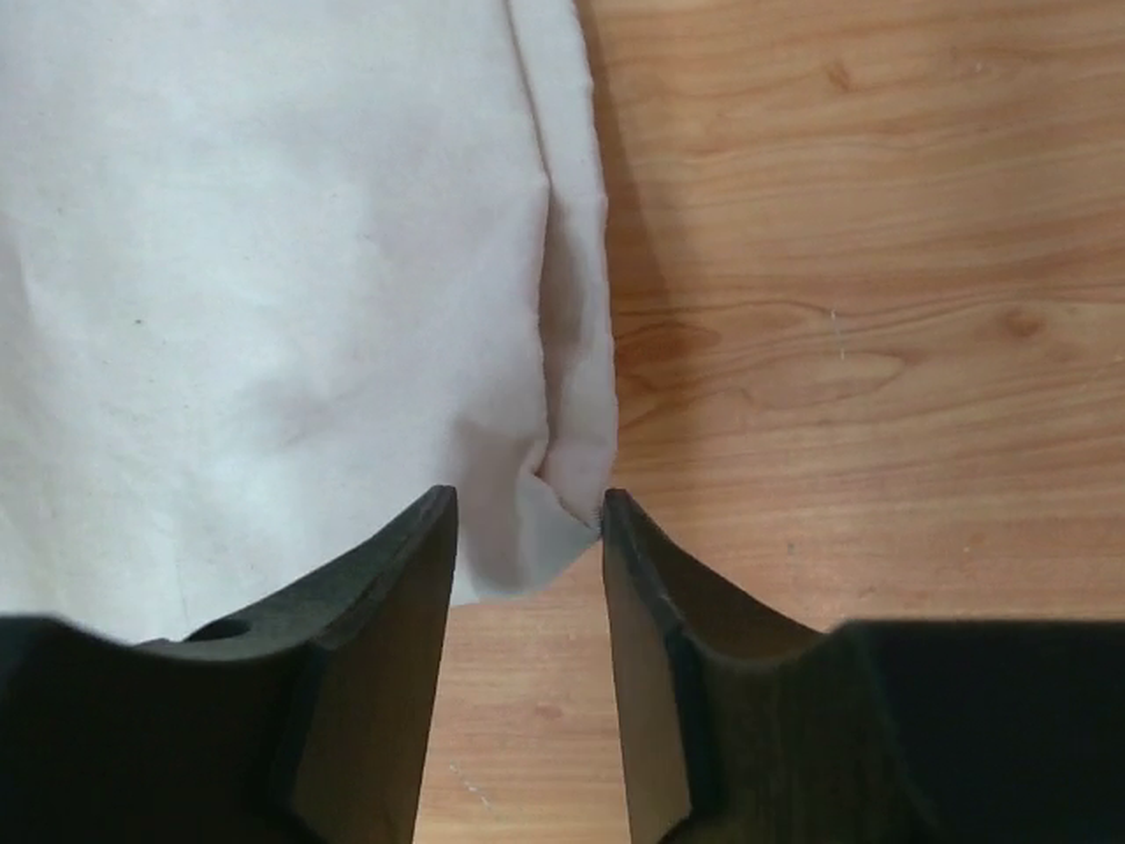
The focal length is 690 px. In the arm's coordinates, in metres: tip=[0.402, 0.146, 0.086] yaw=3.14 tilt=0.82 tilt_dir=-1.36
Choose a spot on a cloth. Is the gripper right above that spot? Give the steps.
Cloth: pixel (306, 294)
Spot straight below the gripper: (561, 482)
Error right in the image ≈ -0.085 m
Error up in the image ≈ 0.053 m
Image right, in the arm's axes = (cos(yaw), sin(yaw)) = (cos(3.14), sin(3.14)) = (-1.000, 0.002)
Image up, in the arm's axes = (-sin(yaw), cos(yaw)) = (-0.002, -1.000)
Move = error right * image right + error up * image up = -0.085 * (-1.000, 0.002) + 0.053 * (-0.002, -1.000) = (0.085, -0.053) m
Target = tip + move = (0.402, 0.146) + (0.085, -0.053) = (0.487, 0.093) m
Length of the move = sqrt(0.085^2 + (-0.053)^2) = 0.100 m
Lined up (within 0.02 m)? 0.100 >= 0.02, so no
